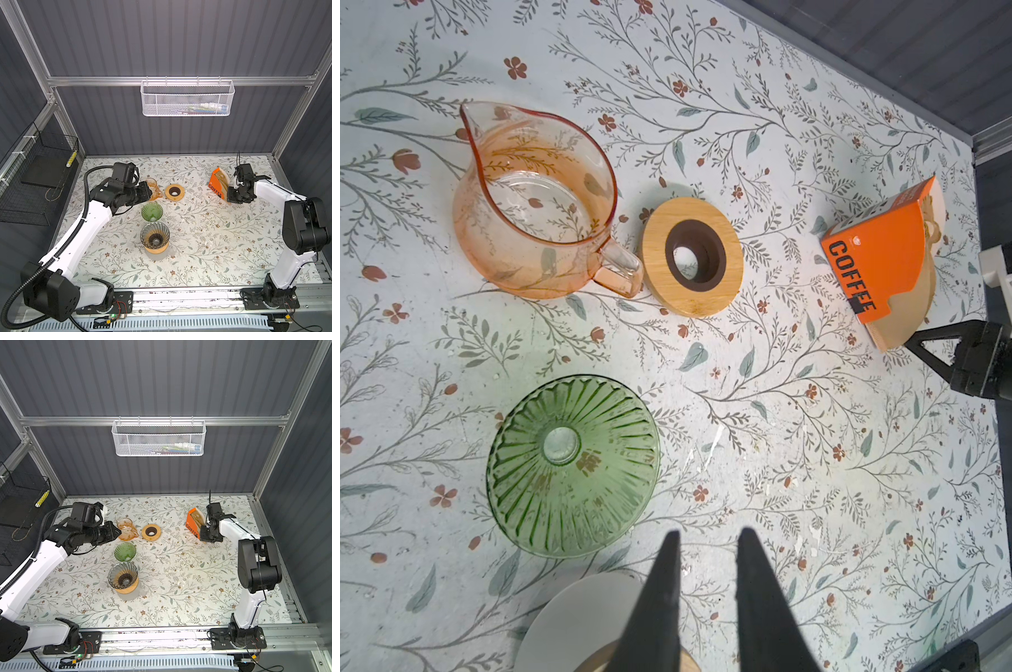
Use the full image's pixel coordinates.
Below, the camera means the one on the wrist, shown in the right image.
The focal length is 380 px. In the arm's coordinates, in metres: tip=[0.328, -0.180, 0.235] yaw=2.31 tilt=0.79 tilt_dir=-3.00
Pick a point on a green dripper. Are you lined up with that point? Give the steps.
Green dripper: at (572, 466)
Where the gripper would land if lowered straight down: (558, 455)
Offset right in the image ≈ 0.009 m
Offset up in the image ≈ -0.007 m
Image right, in the arm's axes = (cos(yaw), sin(yaw)) = (cos(2.31), sin(2.31)) = (-0.674, 0.739)
Image up, in the arm's axes = (-sin(yaw), cos(yaw)) = (-0.739, -0.674)
Move = offset right × image right + offset up × image up = 0.009 × (-0.674, 0.739) + (-0.007) × (-0.739, -0.674) = (-0.001, 0.011) m
Goal = tip + move = (0.328, -0.180) + (-0.001, 0.011) = (0.327, -0.169) m
Distance to move = √((-0.001)² + 0.011²) = 0.011 m
Lined up (within 0.02 m)? 0.011 < 0.02, so yes
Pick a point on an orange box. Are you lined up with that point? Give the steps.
Orange box: at (877, 256)
Where the gripper would land if lowered straight down: (558, 455)
Offset right in the image ≈ 0.301 m
Offset up in the image ≈ 0.179 m
Image right, in the arm's axes = (cos(yaw), sin(yaw)) = (cos(2.31), sin(2.31)) = (-0.674, 0.739)
Image up, in the arm's axes = (-sin(yaw), cos(yaw)) = (-0.739, -0.674)
Move = offset right × image right + offset up × image up = 0.301 × (-0.674, 0.739) + 0.179 × (-0.739, -0.674) = (-0.335, 0.102) m
Goal = tip + move = (0.328, -0.180) + (-0.335, 0.102) = (-0.007, -0.078) m
Distance to move = √((-0.335)² + 0.102²) = 0.350 m
Lined up (within 0.02 m)? 0.350 ≥ 0.02, so no
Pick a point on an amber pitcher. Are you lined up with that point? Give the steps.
Amber pitcher: at (530, 203)
Where the gripper would land if lowered straight down: (558, 455)
Offset right in the image ≈ -0.031 m
Offset up in the image ≈ 0.178 m
Image right, in the arm's axes = (cos(yaw), sin(yaw)) = (cos(2.31), sin(2.31)) = (-0.674, 0.739)
Image up, in the arm's axes = (-sin(yaw), cos(yaw)) = (-0.739, -0.674)
Move = offset right × image right + offset up × image up = -0.031 × (-0.674, 0.739) + 0.178 × (-0.739, -0.674) = (-0.111, -0.143) m
Goal = tip + move = (0.328, -0.180) + (-0.111, -0.143) = (0.217, -0.323) m
Distance to move = √((-0.111)² + (-0.143)²) = 0.181 m
Lined up (within 0.02 m)? 0.181 ≥ 0.02, so no
